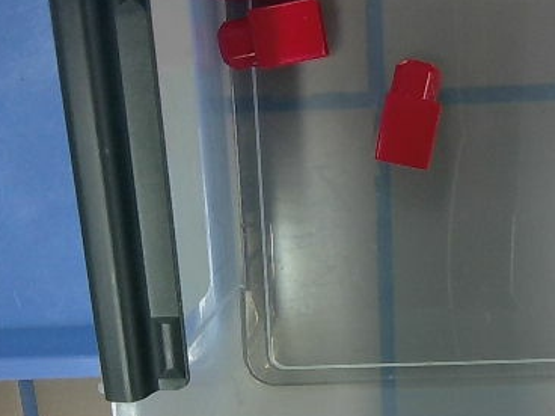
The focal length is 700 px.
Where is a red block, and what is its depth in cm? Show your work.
Pixel: (409, 115)
Endpoints: (400, 165), (421, 63)
Apparent span = sqrt((421 - 400)**2 + (165 - 63)**2) = 104 px
True span ~ 5.7 cm
Depth = focal length * true span / apparent span = 700 * 5.7 / 104 = 38.4 cm
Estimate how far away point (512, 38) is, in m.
0.406
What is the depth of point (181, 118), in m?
0.332
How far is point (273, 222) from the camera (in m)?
0.432
